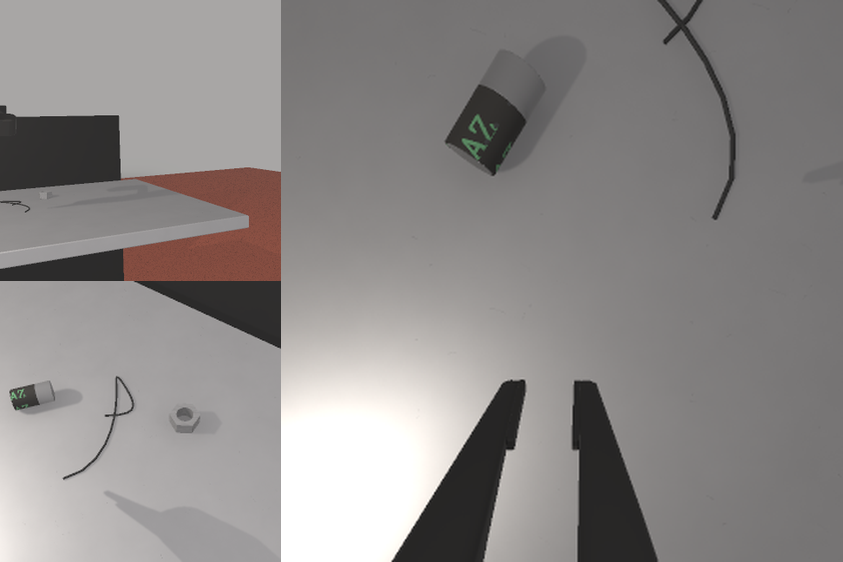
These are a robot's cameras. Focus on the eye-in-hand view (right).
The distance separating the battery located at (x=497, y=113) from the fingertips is 17 cm.
